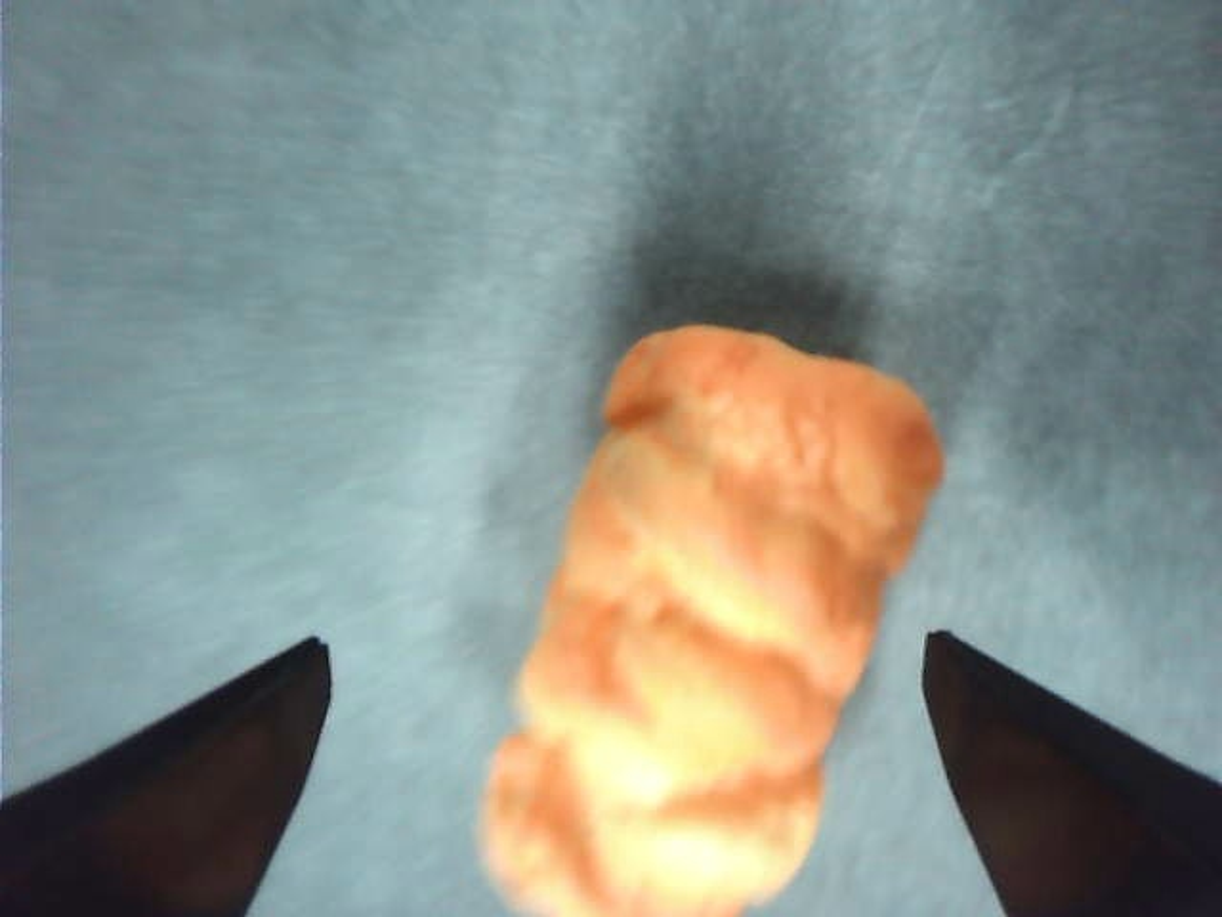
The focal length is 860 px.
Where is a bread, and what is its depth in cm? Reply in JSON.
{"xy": [760, 478], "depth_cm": 12.4}
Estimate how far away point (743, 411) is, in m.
0.126
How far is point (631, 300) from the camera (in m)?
0.171
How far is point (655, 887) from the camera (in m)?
0.122
